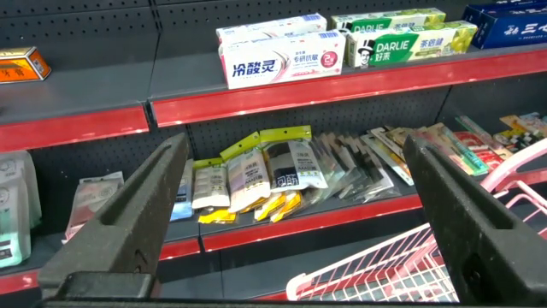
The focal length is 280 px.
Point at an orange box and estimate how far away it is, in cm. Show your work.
Location: (23, 67)
Endpoints: (23, 48), (26, 80)
Size in pixels = sqrt((26 - 23)^2 + (80 - 48)^2) = 32 px
Real size ≈ 5.3 cm
Distance from the camera = focal length * real size / size in pixels = 280 * 5.3 / 32 = 46.4 cm
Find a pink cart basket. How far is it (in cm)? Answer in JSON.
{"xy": [396, 272], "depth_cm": 105.0}
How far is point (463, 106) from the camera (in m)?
1.04
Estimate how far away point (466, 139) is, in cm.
102.1
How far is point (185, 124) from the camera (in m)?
0.81
